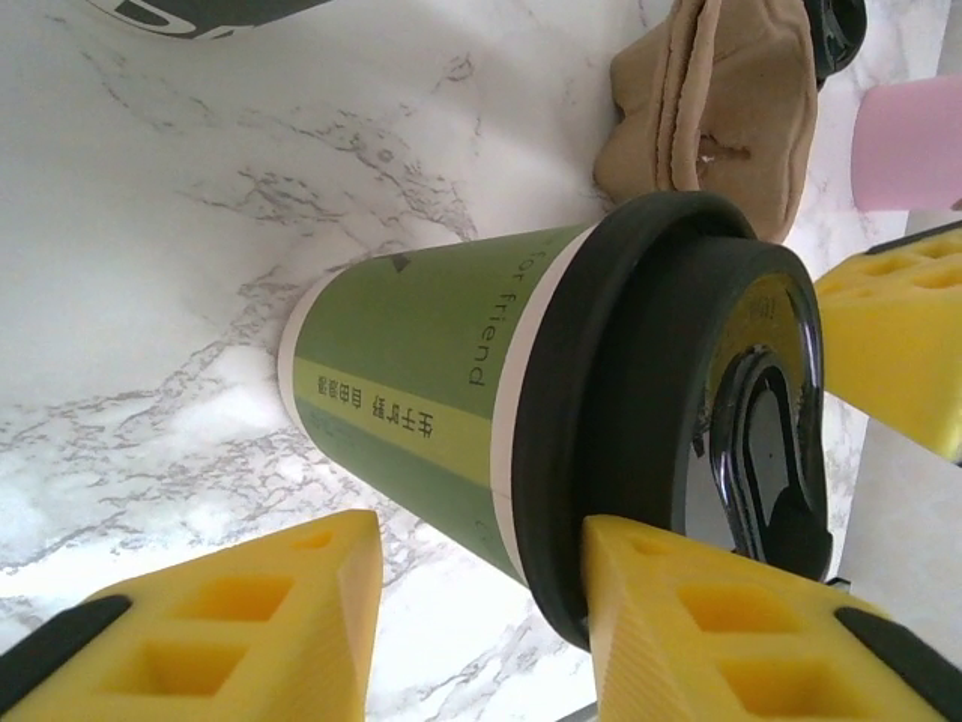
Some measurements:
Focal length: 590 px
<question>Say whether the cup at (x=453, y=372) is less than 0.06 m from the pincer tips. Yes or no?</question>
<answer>yes</answer>
